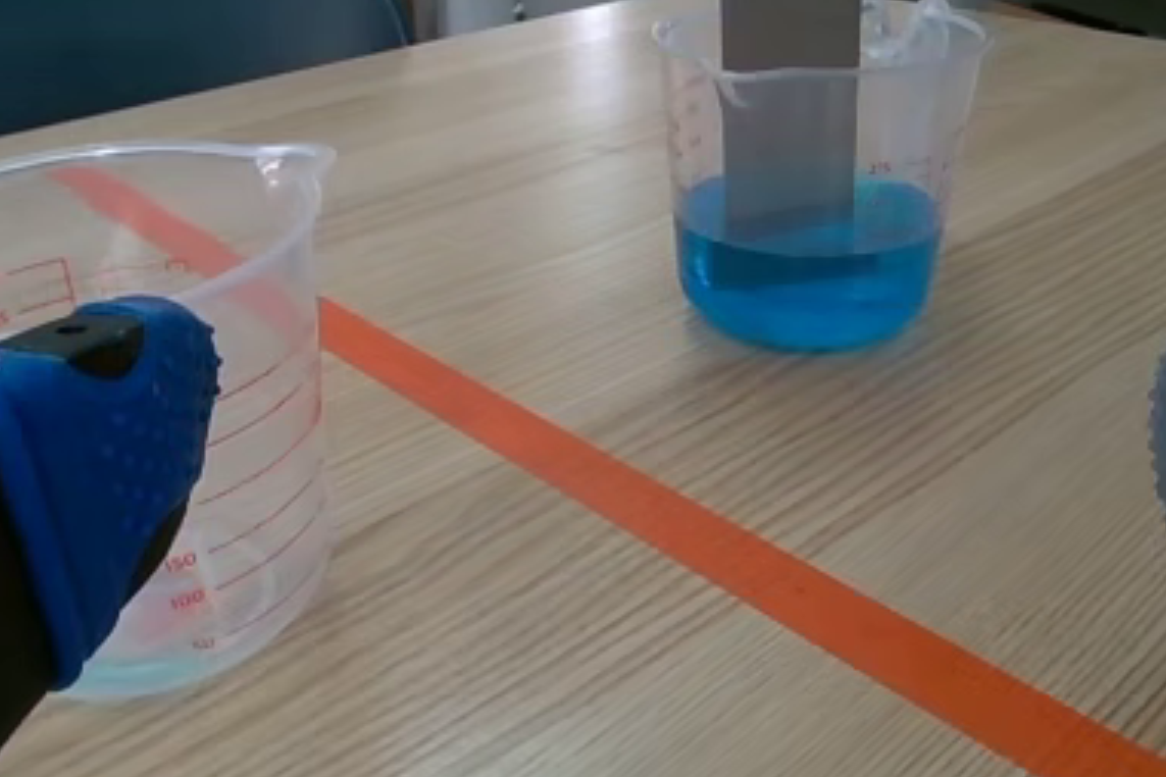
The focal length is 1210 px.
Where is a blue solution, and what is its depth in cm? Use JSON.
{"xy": [843, 282], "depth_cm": 33.6}
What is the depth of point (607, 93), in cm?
61.4
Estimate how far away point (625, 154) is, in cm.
52.5
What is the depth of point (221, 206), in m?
0.249
